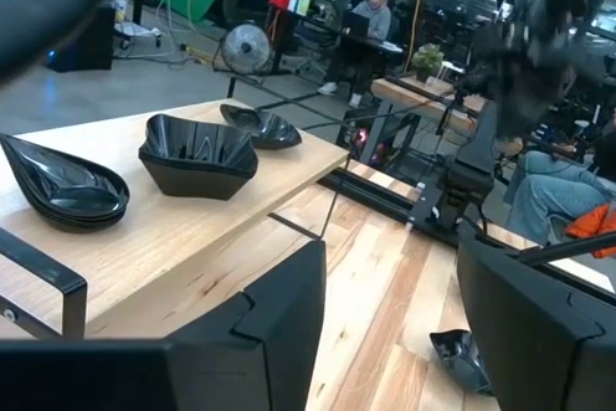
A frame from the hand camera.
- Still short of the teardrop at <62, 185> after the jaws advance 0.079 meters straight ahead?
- yes
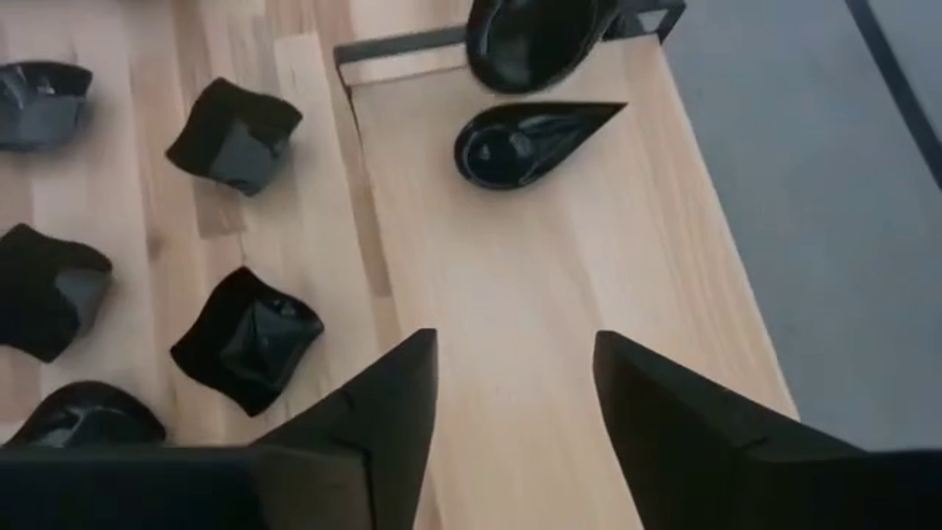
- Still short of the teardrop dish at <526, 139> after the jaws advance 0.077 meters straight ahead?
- yes
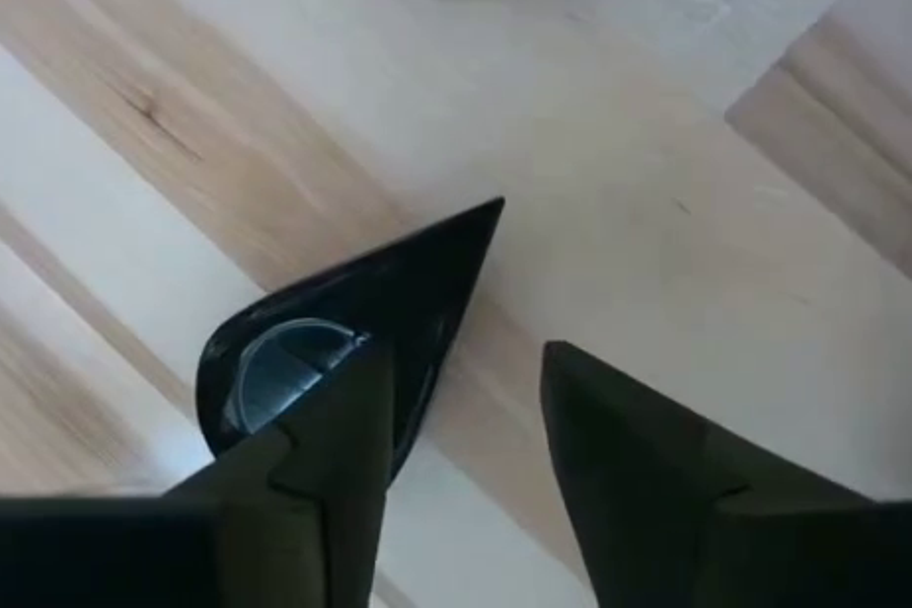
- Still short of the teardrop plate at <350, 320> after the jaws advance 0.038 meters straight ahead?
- no
